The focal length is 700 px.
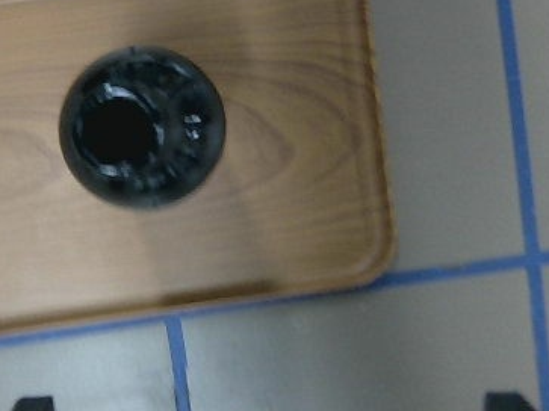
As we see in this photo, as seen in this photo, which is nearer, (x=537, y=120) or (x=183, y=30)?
(x=183, y=30)

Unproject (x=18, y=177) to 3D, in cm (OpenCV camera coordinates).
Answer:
(-16.4, -1.8, 43.8)

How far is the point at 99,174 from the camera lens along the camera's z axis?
0.933 ft

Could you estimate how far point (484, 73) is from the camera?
0.47m

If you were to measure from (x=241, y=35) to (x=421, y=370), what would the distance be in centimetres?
25.3

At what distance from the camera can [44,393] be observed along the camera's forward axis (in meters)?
0.46

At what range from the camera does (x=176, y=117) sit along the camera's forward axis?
11.16 inches

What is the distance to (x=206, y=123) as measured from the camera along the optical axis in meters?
0.29

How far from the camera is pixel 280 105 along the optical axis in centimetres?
45.4

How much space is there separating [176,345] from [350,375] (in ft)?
0.39

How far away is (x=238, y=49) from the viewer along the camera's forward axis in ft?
1.47

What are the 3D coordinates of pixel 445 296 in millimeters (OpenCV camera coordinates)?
(113, 60, 482)

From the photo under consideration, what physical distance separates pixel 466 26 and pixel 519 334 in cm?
20.9

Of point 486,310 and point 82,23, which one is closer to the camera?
point 82,23

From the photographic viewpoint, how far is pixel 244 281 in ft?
1.52

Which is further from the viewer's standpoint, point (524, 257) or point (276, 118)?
point (524, 257)

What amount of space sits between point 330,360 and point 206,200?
0.14 metres

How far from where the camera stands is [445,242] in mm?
478

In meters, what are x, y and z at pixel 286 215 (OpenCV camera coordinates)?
(0.008, 0.006, 0.462)

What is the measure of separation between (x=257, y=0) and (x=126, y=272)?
0.20m

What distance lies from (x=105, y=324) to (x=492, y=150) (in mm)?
279
